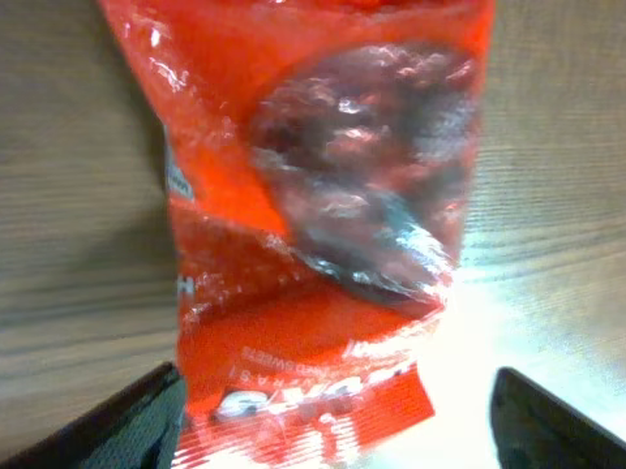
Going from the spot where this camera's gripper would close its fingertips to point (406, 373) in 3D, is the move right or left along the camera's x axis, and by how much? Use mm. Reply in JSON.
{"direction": "right", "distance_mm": 28}

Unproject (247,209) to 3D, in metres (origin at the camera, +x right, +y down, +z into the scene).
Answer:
(-0.020, -0.008, 0.130)

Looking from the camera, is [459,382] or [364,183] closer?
[364,183]

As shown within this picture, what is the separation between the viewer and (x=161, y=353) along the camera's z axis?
0.510 ft

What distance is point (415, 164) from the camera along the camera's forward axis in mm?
130

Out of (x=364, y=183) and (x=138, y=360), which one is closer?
(x=364, y=183)

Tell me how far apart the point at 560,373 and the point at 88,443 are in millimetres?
292

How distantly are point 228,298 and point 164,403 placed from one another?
0.050 m

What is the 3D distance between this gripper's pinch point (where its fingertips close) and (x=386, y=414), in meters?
0.064

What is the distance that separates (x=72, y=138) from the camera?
0.116 metres

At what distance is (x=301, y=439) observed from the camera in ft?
0.455

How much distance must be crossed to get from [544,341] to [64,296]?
0.247 metres

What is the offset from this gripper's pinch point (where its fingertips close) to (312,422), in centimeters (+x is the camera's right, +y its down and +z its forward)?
(-0.5, 2.7, 4.4)

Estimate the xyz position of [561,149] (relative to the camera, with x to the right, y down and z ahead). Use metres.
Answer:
(0.110, -0.038, 0.181)

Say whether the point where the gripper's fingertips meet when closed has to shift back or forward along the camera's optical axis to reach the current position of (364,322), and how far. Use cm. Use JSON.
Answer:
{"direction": "forward", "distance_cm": 3.4}

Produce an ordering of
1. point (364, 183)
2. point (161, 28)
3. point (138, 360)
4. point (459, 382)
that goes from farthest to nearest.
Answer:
point (459, 382), point (138, 360), point (364, 183), point (161, 28)

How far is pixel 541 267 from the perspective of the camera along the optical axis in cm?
21.2

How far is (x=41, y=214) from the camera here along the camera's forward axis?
0.121 m

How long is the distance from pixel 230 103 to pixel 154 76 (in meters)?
0.020

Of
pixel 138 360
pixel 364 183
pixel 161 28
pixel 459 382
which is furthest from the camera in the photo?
pixel 459 382

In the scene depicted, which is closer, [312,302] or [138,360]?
[312,302]

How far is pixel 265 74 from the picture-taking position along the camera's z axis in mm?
118

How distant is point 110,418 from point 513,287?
0.642ft

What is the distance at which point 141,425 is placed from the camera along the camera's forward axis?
7.7 centimetres

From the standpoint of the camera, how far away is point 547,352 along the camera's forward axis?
252mm

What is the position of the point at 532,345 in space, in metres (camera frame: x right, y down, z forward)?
(0.130, 0.066, 0.242)

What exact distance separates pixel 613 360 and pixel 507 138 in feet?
0.740
